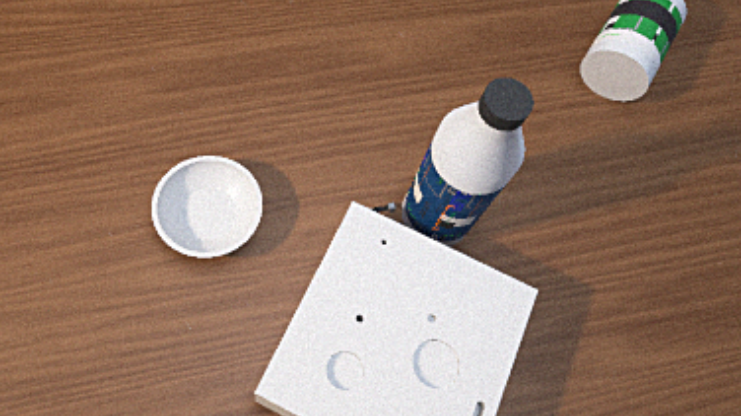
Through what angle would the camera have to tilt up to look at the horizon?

66°

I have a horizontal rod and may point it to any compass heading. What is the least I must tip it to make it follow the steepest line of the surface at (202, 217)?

0°

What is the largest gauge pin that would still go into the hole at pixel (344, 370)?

2.6 cm

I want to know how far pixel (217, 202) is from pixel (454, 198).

19.5 cm

